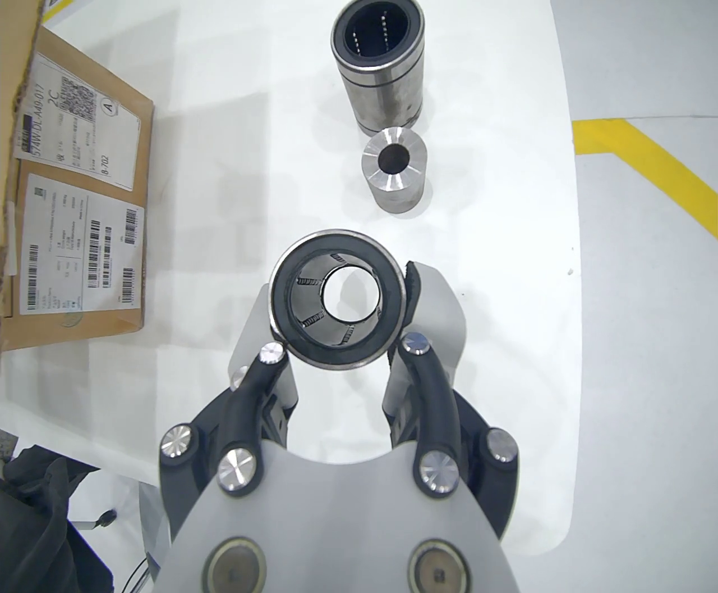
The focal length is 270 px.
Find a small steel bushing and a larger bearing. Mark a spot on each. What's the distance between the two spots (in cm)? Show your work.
Small steel bushing: pixel (396, 170), depth ≈ 15.9 cm
Larger bearing: pixel (376, 67), depth ≈ 13.4 cm
Offset in the image plane ≈ 4.7 cm
Depth offset = 15.9 - 13.4 = 2.5 cm
Total distance = sqrt(offset in the image plane^2 + depth offset^2) = sqrt(4.7^2 + 2.5^2) = 5.3 cm
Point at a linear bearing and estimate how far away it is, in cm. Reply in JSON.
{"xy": [305, 329], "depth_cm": 10.6}
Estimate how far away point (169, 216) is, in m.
0.255
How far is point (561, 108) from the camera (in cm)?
16.8
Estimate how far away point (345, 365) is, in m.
0.098
